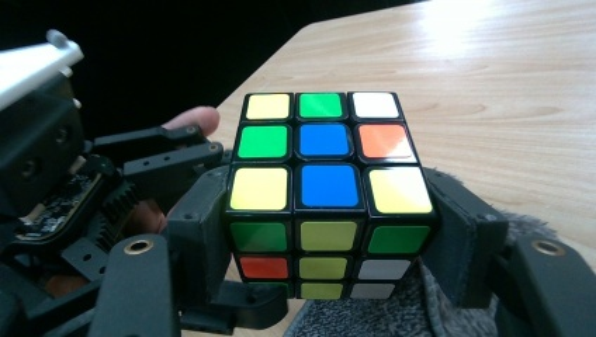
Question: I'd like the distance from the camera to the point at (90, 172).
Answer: around 14.0 cm

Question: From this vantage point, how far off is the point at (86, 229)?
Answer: around 12.9 cm

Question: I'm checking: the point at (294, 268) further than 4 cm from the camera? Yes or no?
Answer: yes

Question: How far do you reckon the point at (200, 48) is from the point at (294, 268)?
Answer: around 115.8 cm

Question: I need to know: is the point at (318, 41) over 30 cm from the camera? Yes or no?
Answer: yes

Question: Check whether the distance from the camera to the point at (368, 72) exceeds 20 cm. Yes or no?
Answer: yes

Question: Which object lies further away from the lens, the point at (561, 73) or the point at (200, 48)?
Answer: the point at (200, 48)

